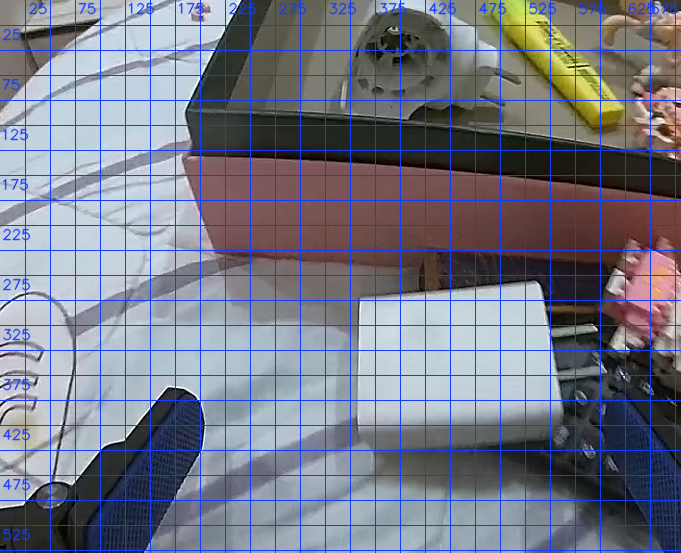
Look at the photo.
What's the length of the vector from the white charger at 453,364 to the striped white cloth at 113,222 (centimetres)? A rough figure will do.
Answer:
About 13 centimeters.
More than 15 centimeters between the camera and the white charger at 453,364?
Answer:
No.
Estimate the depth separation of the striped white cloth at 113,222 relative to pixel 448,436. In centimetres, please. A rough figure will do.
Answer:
Depth difference is 5 centimeters.
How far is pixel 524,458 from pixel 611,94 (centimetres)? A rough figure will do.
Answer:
That's roughly 17 centimeters.
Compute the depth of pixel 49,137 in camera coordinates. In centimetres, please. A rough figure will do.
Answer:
I'd estimate 18 centimeters.
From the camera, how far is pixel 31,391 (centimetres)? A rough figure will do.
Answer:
13 centimeters from the camera.
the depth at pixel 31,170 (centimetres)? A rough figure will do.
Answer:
The camera is 18 centimeters from pixel 31,170.
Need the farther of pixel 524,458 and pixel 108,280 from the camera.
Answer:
Looks like pixel 108,280.
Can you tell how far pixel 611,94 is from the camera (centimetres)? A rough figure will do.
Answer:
Roughly 19 centimeters from the viewpoint.
